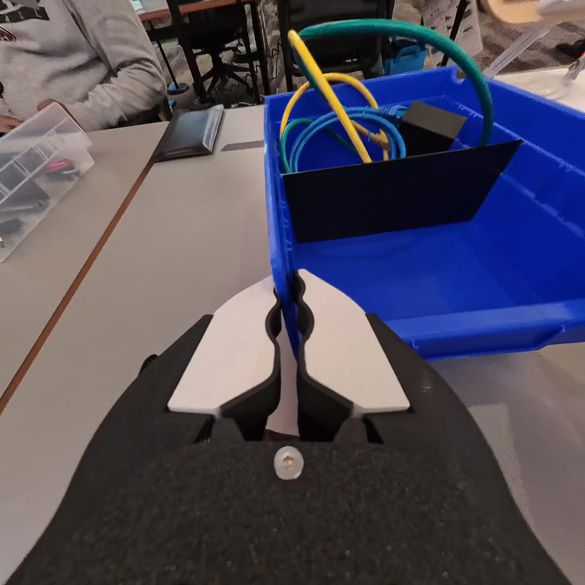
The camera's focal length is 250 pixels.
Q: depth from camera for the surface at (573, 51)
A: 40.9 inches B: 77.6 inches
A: B
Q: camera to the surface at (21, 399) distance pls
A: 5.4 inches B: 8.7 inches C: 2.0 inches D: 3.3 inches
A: B
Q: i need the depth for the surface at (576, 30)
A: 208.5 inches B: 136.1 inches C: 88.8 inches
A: C
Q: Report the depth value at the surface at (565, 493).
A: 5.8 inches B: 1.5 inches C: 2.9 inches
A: A
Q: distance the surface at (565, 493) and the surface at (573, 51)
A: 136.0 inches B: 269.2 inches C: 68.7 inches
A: A
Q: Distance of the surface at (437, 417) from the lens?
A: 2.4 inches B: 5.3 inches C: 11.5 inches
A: A
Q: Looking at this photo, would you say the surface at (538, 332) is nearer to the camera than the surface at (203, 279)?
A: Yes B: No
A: A
